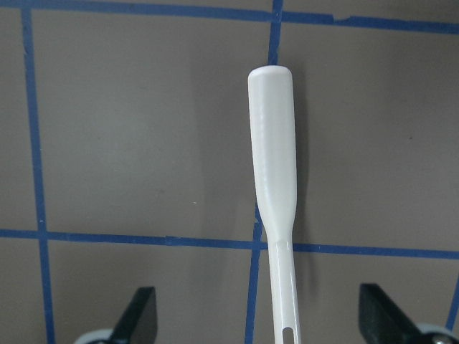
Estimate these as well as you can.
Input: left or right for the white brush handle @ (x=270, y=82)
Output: I'm going with right.
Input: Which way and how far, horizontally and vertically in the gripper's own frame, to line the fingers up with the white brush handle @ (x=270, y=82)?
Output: Move the gripper 0.020 meters to the right and 0.123 meters up.
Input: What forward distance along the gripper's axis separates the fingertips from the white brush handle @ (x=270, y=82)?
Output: It's 0.132 meters.
